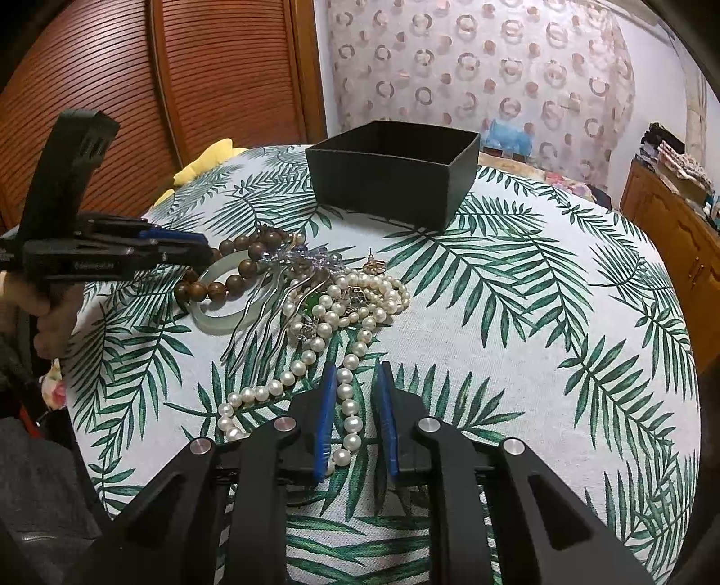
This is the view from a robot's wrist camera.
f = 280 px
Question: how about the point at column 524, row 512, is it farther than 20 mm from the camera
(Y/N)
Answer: Y

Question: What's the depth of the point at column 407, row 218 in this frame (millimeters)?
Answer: Around 213 mm.

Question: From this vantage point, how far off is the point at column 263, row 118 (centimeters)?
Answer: Its depth is about 100.2 cm.

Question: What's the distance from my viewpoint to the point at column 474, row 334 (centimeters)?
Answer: About 14.1 cm from the camera.

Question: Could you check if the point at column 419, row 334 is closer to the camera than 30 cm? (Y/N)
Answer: Y

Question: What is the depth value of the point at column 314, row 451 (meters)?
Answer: 0.071 m from the camera.

